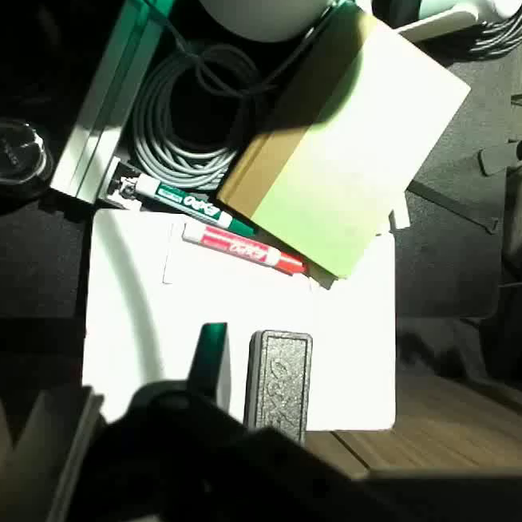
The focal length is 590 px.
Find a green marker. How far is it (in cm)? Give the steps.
Position in the image: (132, 183)
Edges: (112, 175), (251, 227)
Size in pixels = sqrt((251 - 112)^2 + (227 - 175)^2) = 148 px
True size: about 13.6 cm
Distance = focal length * true size / size in pixels = 590 * 13.6 / 148 = 54.2 cm
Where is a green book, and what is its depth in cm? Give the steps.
Position in the image: (370, 98)
Edges: (280, 239), (407, 41)
Size in pixels = sqrt((407 - 280)^2 + (239 - 41)^2) = 235 px
True size: about 22.0 cm
Distance = focal length * true size / size in pixels = 590 * 22.0 / 235 = 55.2 cm
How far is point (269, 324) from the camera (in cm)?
56.3
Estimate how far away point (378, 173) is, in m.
0.556
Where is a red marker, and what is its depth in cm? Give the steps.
Position in the image: (203, 235)
Edges: (185, 228), (305, 267)
Size in pixels = sqrt((305 - 185)^2 + (267 - 228)^2) = 126 px
True size: about 11.9 cm
Distance = focal length * true size / size in pixels = 590 * 11.9 / 126 = 55.7 cm
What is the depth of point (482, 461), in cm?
106.1
